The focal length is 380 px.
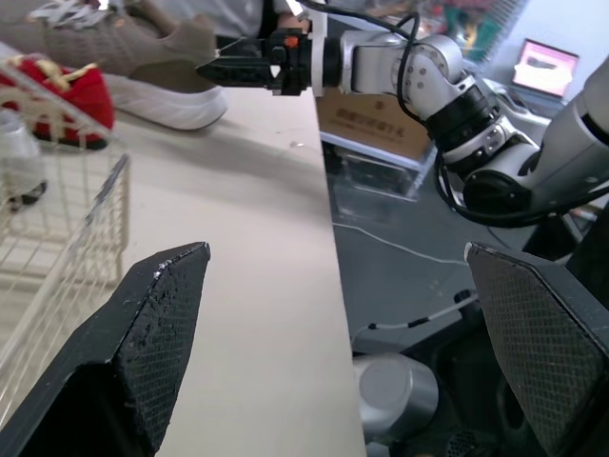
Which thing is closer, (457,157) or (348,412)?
(348,412)

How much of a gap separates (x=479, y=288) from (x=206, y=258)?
0.240 ft

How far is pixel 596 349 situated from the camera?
0.060 meters

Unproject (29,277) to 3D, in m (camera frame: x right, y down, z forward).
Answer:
(-0.178, 0.033, 0.238)

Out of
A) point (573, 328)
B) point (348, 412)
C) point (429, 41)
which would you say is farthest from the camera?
point (429, 41)

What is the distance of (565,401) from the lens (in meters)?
0.065

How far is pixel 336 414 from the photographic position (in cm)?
23.4

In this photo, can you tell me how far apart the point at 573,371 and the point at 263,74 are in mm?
358

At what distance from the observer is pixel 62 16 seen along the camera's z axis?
1.202 feet

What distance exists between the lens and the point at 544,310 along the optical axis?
7.0cm

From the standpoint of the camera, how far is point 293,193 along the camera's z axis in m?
0.393

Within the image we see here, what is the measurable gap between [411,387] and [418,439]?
0.158 feet

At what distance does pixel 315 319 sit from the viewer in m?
0.284

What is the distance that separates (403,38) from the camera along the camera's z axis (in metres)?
0.356

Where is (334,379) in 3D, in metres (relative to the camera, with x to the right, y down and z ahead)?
(0.019, 0.103, 0.251)

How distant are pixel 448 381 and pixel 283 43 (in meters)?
0.395

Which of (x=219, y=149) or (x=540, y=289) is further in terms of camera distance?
(x=219, y=149)

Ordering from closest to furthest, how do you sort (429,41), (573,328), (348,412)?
(573,328) → (348,412) → (429,41)

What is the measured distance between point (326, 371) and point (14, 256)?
22.2 cm

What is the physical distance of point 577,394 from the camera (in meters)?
0.063

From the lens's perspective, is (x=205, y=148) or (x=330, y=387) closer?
(x=330, y=387)

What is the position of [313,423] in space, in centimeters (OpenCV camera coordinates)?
(0.4, 11.9, 22.6)

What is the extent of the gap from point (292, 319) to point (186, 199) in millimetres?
147
